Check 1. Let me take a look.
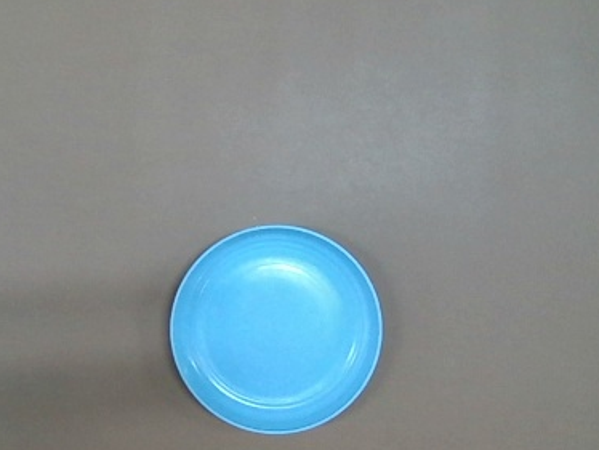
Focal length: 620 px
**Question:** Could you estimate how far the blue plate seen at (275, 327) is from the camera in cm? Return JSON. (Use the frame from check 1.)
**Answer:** {"answer_cm": 60}

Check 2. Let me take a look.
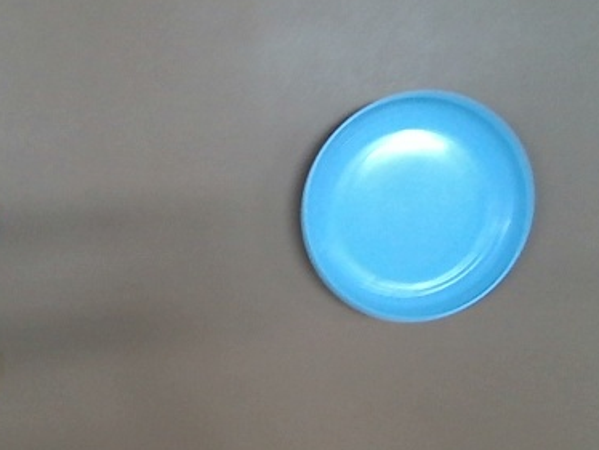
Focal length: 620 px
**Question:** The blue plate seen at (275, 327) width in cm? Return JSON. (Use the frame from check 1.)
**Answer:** {"answer_cm": 20}

